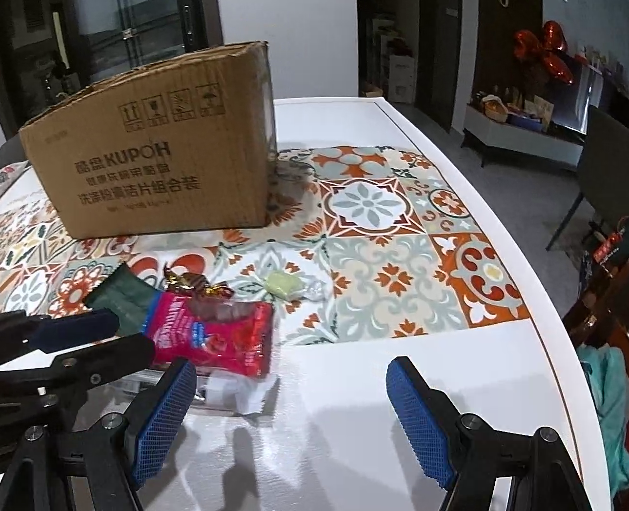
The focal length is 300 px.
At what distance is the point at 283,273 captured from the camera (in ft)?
0.695

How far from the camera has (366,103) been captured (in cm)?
57.0

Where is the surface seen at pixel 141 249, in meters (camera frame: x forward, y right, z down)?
(0.248, -0.161, -0.008)

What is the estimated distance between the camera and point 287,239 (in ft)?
0.821

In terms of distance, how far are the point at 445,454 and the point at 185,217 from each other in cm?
25.4

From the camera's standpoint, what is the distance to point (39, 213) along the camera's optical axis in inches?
13.07

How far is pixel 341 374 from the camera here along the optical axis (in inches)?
6.48

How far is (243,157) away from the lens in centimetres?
20.9

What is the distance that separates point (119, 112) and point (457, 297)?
28.5cm

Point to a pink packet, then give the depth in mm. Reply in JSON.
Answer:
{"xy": [213, 335], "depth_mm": 157}

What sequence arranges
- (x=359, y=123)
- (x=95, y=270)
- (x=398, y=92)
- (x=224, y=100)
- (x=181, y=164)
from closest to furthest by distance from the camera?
(x=224, y=100), (x=181, y=164), (x=95, y=270), (x=359, y=123), (x=398, y=92)

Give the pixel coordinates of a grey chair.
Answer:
[609,170]

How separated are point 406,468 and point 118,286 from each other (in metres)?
0.235

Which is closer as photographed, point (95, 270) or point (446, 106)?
point (95, 270)

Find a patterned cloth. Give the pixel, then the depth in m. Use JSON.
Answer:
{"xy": [384, 233], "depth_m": 0.254}

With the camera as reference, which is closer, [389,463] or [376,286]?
[389,463]

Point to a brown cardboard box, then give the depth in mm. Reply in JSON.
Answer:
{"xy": [160, 166], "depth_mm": 208}

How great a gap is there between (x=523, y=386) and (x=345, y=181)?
25.8 centimetres

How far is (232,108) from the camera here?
181 millimetres

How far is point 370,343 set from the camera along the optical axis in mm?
179

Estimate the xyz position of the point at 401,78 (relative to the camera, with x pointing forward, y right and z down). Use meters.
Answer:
(2.914, 1.025, -2.028)

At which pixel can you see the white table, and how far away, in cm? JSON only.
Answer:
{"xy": [384, 478], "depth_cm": 12.0}
